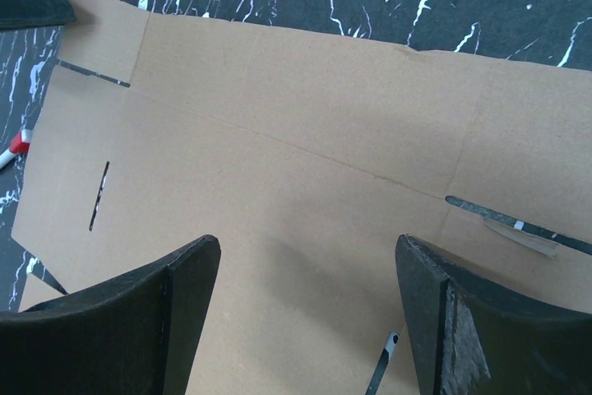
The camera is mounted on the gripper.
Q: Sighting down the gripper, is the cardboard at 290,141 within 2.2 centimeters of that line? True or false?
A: true
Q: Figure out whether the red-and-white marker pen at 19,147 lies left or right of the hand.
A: The red-and-white marker pen at 19,147 is positioned to the gripper's left.
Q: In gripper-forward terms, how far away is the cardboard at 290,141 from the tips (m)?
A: The cardboard at 290,141 lies ahead of the gripper tips, along the gripper axis, by 0.064 meters.
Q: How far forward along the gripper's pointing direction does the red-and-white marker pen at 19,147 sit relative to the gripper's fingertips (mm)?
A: The axial distance from the jaws to the red-and-white marker pen at 19,147 is 192 millimeters.
